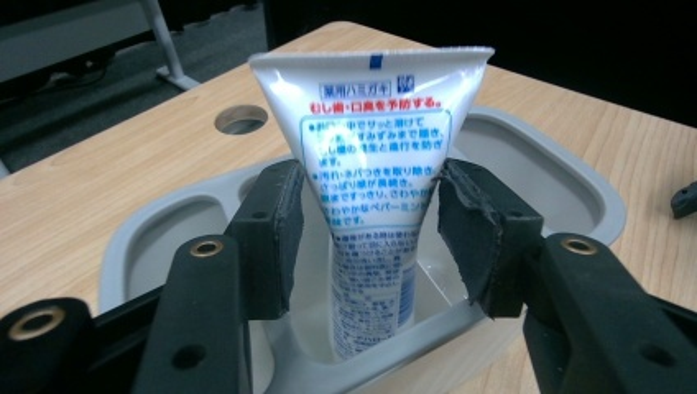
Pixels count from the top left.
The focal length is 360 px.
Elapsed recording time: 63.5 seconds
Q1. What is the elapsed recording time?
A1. 63.5 seconds

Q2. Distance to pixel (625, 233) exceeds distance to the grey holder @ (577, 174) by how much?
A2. Depth difference is 0.122 metres.

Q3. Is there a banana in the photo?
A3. No, there is no banana in the photo.

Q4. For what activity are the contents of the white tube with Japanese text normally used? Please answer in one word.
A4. Toothbrushing

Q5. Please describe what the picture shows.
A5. The picture shows a white toothpaste tube with Japanese text between the black jaws of a gripper, above a grey-rimmed container on a wooden table.

